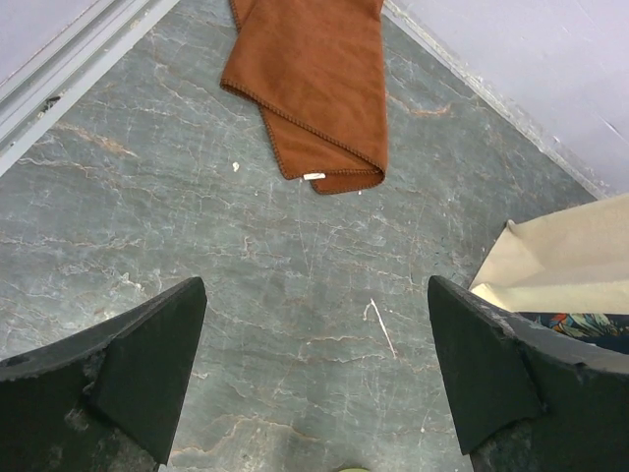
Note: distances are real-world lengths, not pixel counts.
Q1. How far is the point at (64, 243) from the point at (430, 151)? Answer in a sentence.
A1. The 3D distance between the point at (64, 243) and the point at (430, 151) comes to 42.3 cm.

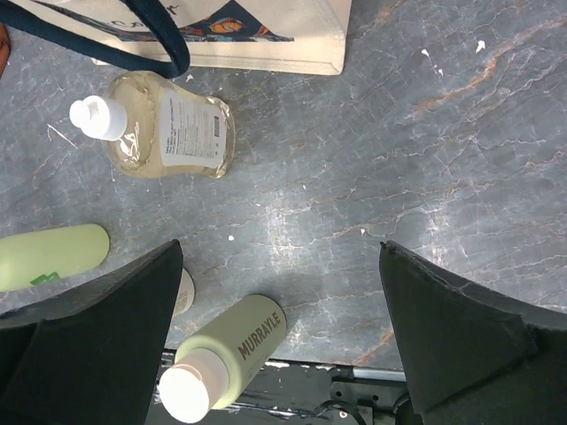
Q2. How far is the point at (255, 293) from the point at (122, 140)? Answer in a sentence.
A2. The 3D distance between the point at (255, 293) and the point at (122, 140) comes to 23.4 cm.

